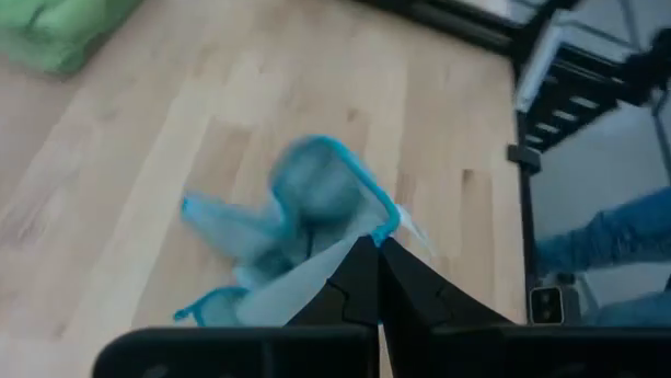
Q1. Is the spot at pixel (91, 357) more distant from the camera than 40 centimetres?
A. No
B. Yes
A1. A. No

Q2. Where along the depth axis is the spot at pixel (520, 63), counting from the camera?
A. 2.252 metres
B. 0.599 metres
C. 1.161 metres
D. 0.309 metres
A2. B. 0.599 metres

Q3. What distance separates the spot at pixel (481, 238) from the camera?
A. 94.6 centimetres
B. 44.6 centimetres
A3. B. 44.6 centimetres

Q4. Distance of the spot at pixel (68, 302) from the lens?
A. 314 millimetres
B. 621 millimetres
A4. A. 314 millimetres

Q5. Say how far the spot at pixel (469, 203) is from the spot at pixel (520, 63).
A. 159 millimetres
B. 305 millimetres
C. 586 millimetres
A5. B. 305 millimetres

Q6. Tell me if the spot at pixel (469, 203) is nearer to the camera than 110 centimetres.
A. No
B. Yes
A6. B. Yes

